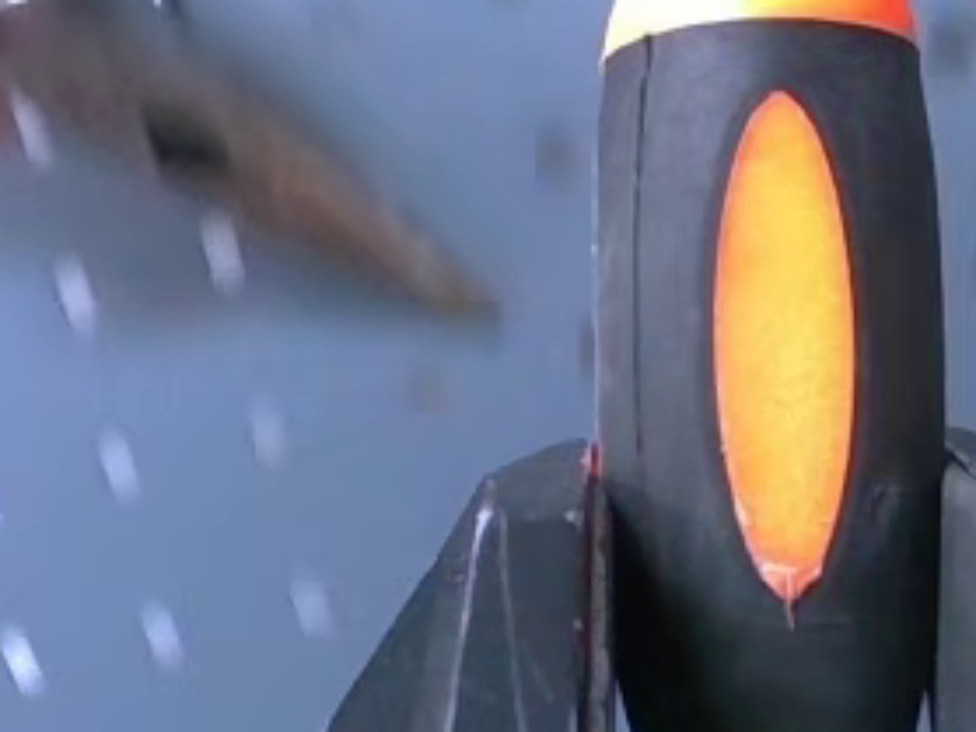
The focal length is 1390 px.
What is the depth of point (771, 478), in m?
0.085
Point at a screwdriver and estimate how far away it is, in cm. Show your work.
Location: (778, 429)
Opposite edges: (613, 513), (935, 513)
Span in pixels = 935 - 613 = 322 px
Actual span ≈ 2.0 cm
Distance = focal length · actual span / span in pixels = 1390 · 2.0 / 322 = 8.6 cm
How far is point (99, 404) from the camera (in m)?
0.168
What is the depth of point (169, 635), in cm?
17.2
